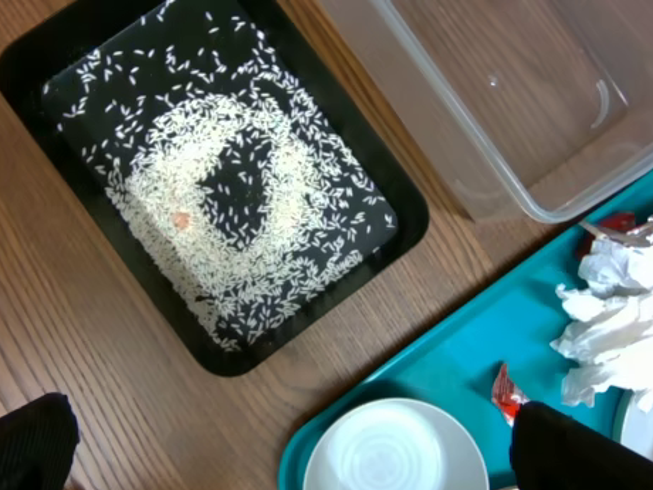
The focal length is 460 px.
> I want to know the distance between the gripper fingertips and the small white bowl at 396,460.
~28.0cm
